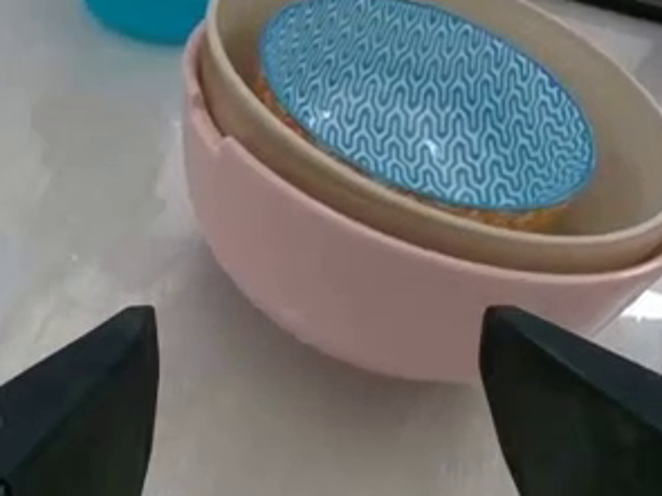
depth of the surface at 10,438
About 6.4 centimetres.
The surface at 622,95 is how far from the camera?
It's 28.7 centimetres away.
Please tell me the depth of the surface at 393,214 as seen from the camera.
Depth: 19.5 centimetres.
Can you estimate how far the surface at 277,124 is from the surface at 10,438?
Straight line: 14.7 centimetres.
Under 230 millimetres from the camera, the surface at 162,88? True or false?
False.
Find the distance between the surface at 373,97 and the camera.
The camera is 26.1 centimetres from the surface at 373,97.
